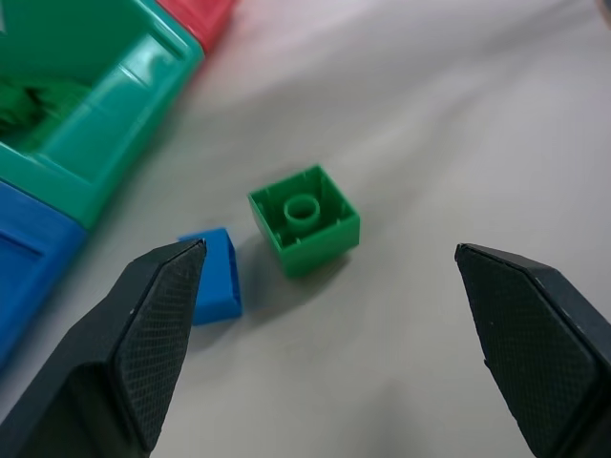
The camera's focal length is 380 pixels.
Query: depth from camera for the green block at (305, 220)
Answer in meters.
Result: ~0.151 m
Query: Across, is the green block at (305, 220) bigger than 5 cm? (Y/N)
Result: N
